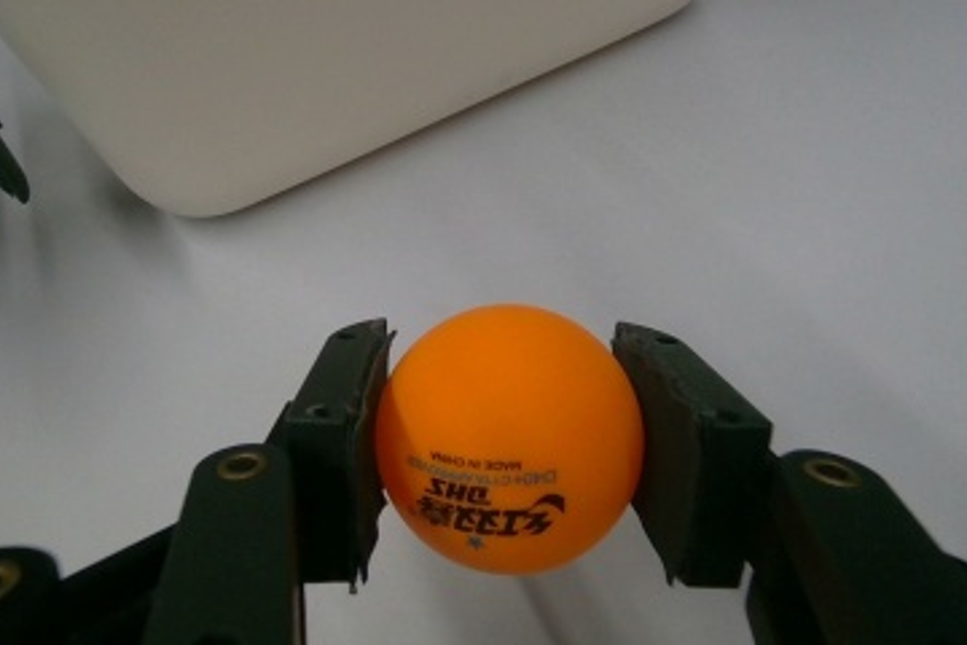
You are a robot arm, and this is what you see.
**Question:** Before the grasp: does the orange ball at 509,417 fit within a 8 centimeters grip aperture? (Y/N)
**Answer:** Y

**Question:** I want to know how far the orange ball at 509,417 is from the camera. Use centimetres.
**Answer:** 7.0 centimeters

